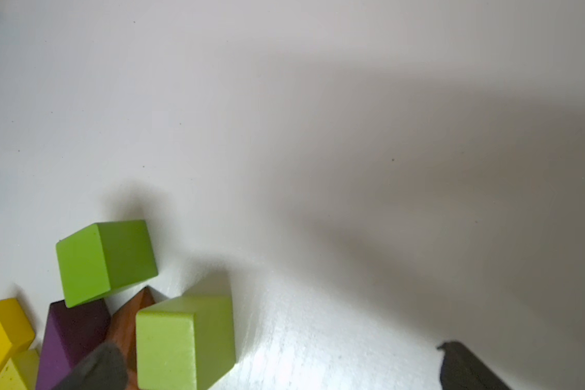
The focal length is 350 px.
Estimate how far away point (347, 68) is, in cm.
15.3
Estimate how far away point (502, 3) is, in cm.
13.3
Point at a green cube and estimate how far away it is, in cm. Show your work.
Position in the image: (186, 353)
Edges: (137, 347), (234, 345)
Size in the image = sqrt((234 - 137)**2 + (347 - 345)**2) = 97 px
True size ~ 4.1 cm
Depth = focal length * true size / size in the image = 350 * 4.1 / 97 = 14.8 cm
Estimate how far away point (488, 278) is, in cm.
12.8
